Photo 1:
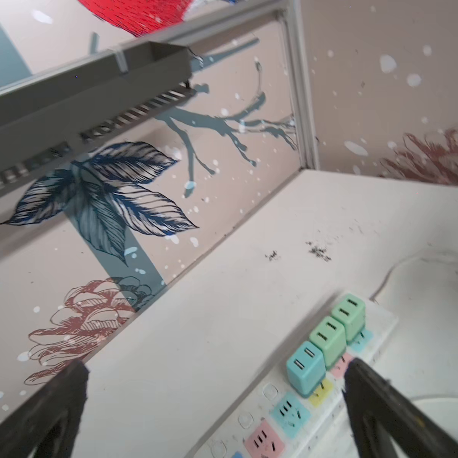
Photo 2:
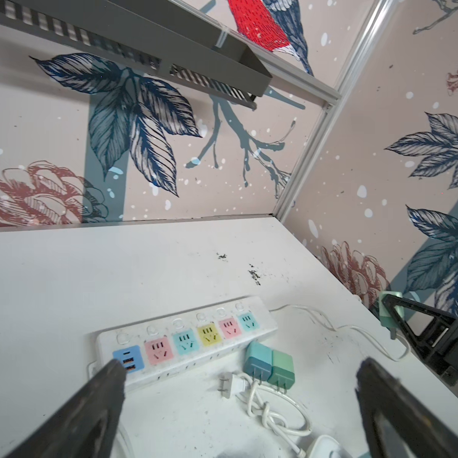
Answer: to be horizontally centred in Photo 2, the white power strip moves right.
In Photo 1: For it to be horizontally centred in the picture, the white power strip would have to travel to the left.
